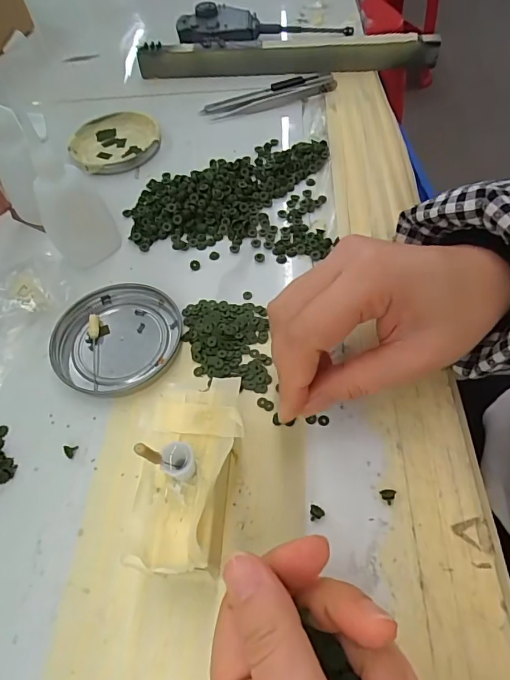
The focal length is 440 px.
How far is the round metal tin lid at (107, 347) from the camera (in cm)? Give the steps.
Edge pixels: (50, 339), (180, 339)
Actual span ≈ 8.2 cm
Apparent span = 180 − 50 = 130 px
Depth = focal length × actual span / apparent span = 440 × 8.2 / 130 = 27.8 cm
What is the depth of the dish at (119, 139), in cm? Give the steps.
Edge pixels: (69, 155), (161, 132)
Actual span ≈ 8.5 cm
Apparent span = √((161 − 69)² + (155 − 132)²) = 95 px
Depth = focal length × actual span / apparent span = 440 × 8.5 / 95 = 39.4 cm
